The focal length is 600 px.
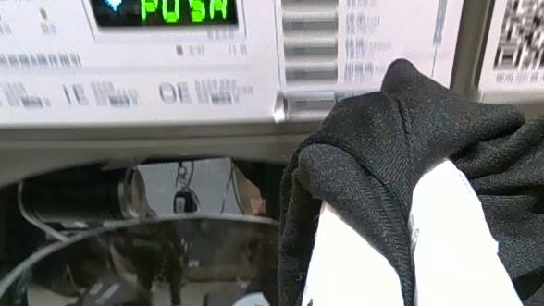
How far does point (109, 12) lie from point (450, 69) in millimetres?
178

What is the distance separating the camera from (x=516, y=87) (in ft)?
1.109

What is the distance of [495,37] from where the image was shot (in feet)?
1.038

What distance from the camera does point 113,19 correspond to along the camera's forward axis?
1.013ft

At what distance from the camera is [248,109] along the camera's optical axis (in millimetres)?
343

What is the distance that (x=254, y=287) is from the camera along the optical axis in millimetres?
492

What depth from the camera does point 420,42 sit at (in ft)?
1.027

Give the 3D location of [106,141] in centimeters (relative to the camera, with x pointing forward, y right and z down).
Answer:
(36.5, -9.5, -0.6)

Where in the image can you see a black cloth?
(489, 167)

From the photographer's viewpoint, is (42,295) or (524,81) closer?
(524,81)

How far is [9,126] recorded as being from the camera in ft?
1.175

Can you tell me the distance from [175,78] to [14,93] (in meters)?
0.088

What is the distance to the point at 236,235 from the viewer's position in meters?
0.443

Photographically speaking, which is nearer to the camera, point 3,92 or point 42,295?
point 3,92

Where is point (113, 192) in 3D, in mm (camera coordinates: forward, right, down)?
(409, -103, 27)

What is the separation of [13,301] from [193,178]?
0.214 m

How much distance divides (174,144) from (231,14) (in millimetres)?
95
